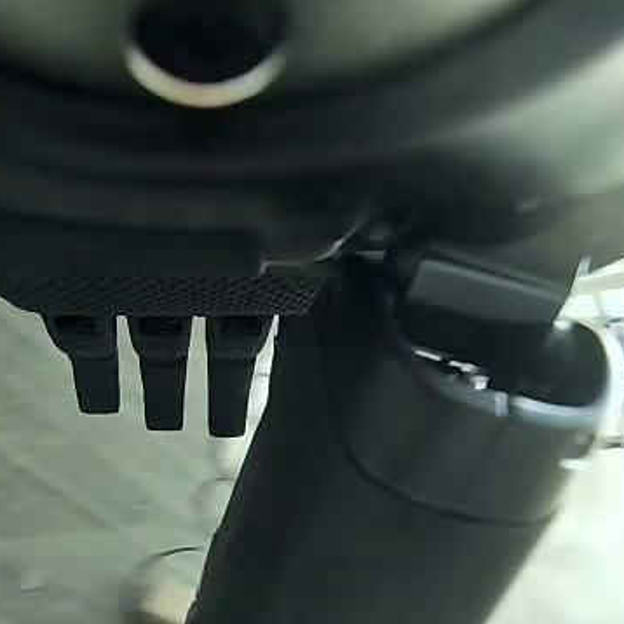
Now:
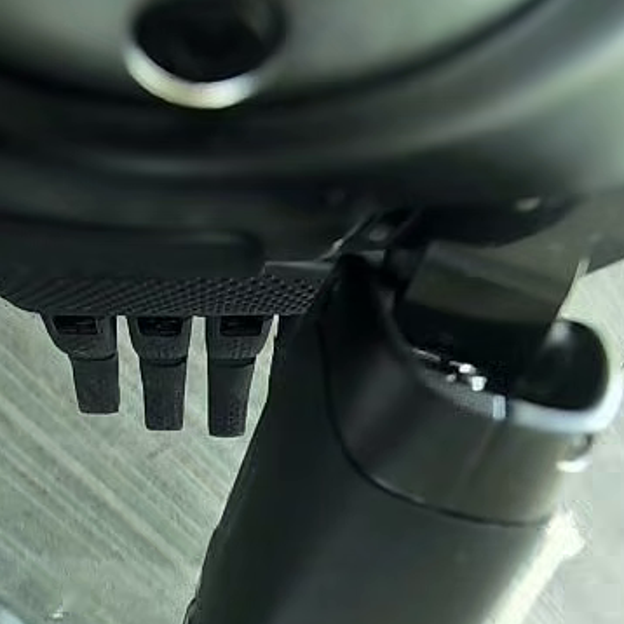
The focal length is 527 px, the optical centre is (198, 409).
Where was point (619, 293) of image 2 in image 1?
hidden
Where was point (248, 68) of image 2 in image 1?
on the gripper
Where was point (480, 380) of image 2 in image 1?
on the gripper
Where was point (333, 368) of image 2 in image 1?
on the gripper
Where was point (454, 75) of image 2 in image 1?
on the gripper
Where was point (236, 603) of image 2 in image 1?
on the gripper
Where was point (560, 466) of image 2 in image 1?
on the gripper
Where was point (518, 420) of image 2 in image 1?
on the gripper
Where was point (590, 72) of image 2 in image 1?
on the gripper
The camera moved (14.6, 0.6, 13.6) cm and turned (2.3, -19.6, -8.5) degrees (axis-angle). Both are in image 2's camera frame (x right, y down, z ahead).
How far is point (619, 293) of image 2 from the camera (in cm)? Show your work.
In image 1: hidden, so can't triangulate
Depth ~ 87.0 cm
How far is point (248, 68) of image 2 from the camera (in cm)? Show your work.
In image 1: it moves with the camera, so can't triangulate
Depth ~ 4.2 cm
